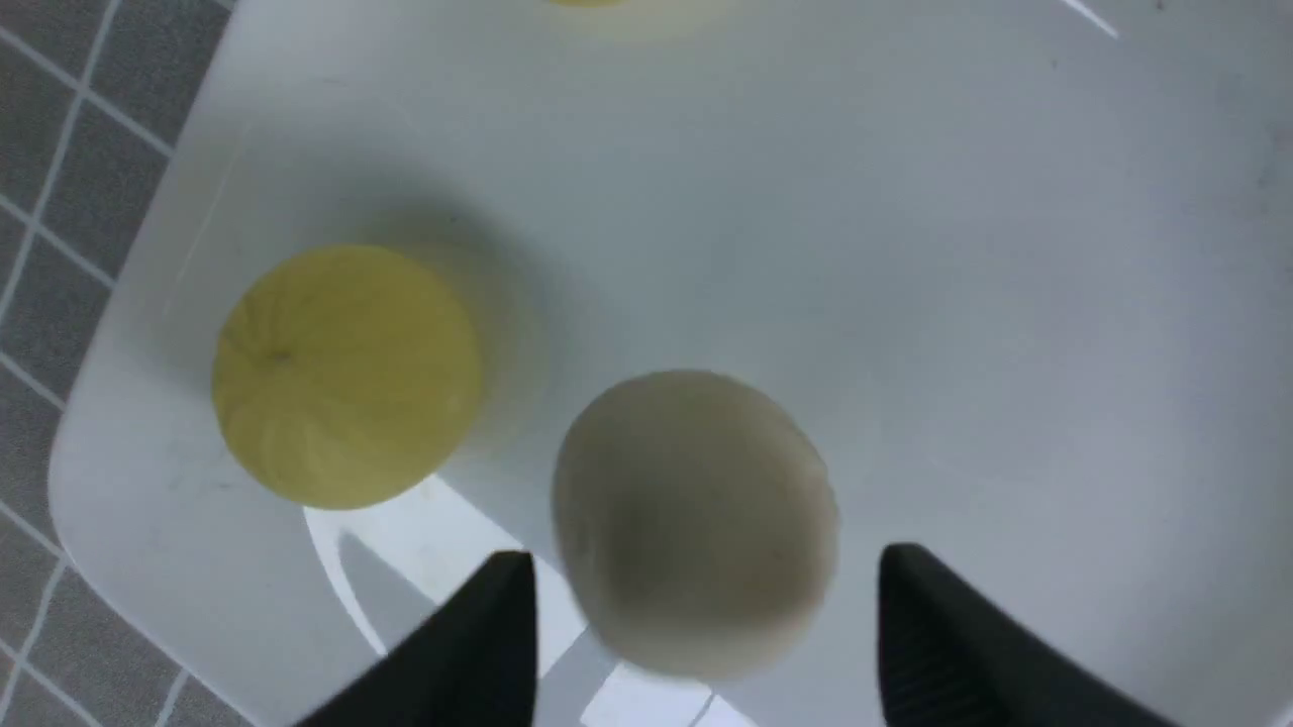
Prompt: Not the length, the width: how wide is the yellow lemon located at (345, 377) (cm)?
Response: 5.6 cm

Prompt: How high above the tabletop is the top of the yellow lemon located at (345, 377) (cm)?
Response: 3.9 cm

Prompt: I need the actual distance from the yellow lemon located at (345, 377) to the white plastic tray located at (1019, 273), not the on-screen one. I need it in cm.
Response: 13.3 cm

